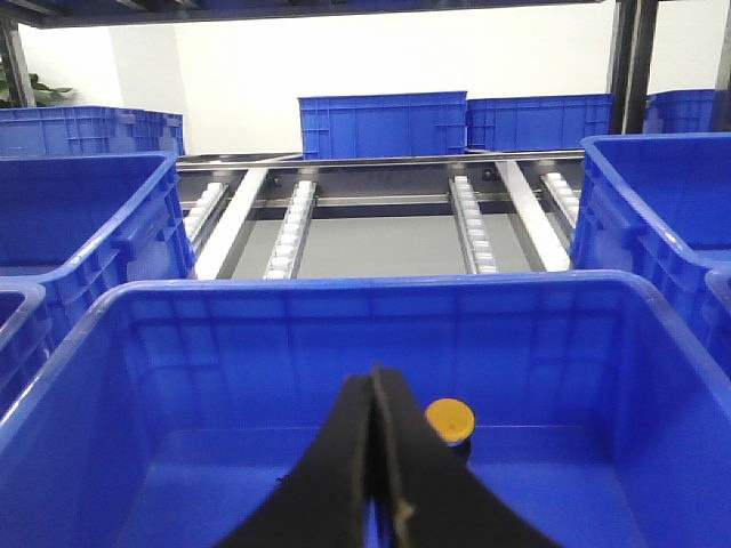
The surface at (16, 441) appears at a camera distance of 331 millimetres.
Between the surface at (305, 177) and the surface at (480, 473), the more distant from the lens is the surface at (305, 177).
In camera coordinates, the surface at (676, 119) has a depth of 1709 millimetres.
